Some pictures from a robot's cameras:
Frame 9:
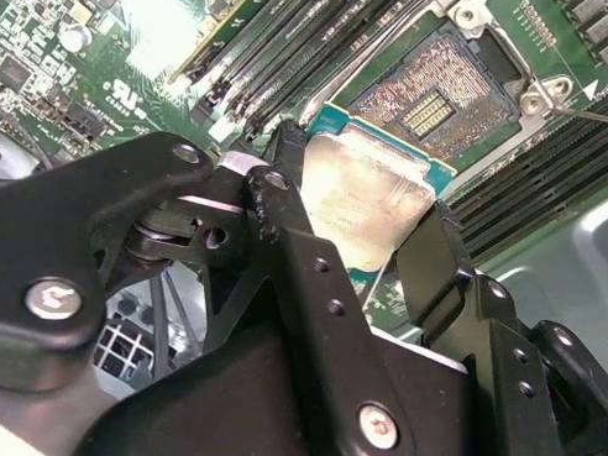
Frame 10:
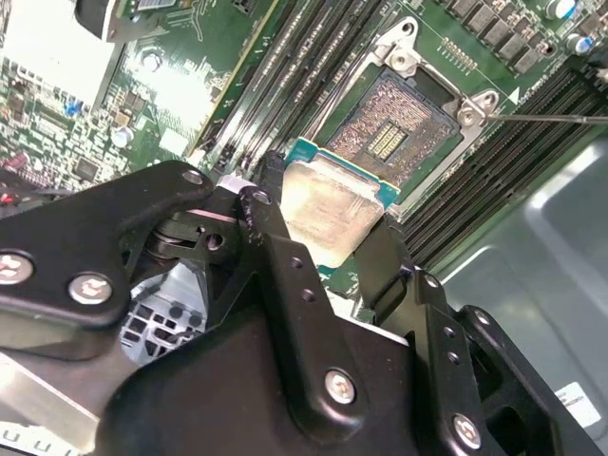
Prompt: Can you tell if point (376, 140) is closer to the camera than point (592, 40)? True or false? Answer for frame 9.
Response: True

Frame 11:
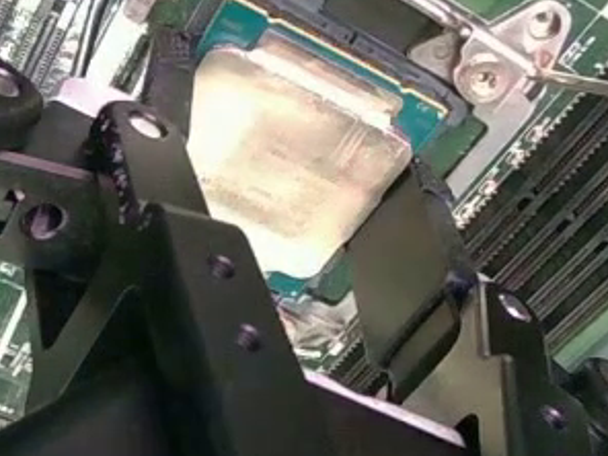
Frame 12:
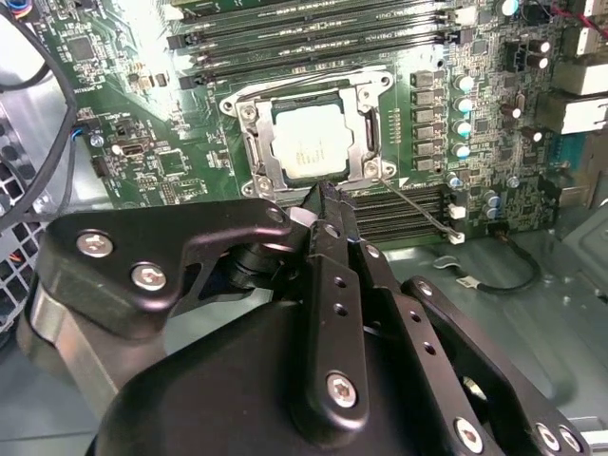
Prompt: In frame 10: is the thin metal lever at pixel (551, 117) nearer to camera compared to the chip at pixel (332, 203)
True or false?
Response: False

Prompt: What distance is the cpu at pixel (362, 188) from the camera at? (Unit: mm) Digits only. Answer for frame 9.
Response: 142

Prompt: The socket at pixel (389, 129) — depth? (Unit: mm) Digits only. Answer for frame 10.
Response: 199

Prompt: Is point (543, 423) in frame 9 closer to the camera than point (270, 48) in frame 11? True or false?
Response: True

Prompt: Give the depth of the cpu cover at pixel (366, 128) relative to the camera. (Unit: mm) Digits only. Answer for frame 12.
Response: 227

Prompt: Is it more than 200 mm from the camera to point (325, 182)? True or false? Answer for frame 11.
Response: False

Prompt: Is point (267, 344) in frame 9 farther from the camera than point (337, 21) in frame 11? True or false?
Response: False

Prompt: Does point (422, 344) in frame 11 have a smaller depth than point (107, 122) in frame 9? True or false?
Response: True

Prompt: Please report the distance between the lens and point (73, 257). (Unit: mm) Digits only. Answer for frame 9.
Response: 69

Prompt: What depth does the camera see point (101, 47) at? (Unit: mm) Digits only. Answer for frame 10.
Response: 173

